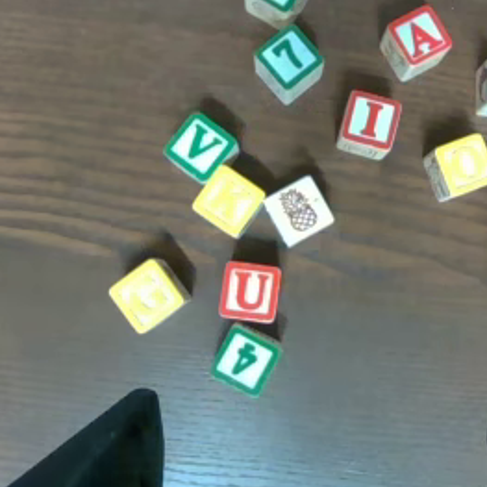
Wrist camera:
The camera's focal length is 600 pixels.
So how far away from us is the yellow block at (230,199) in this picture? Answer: approx. 13.1 in
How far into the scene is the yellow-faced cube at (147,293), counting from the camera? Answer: approx. 12.8 in
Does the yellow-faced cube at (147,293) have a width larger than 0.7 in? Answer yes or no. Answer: yes
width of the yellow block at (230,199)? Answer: approx. 1.2 in
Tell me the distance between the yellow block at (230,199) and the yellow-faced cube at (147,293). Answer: approx. 2.7 in
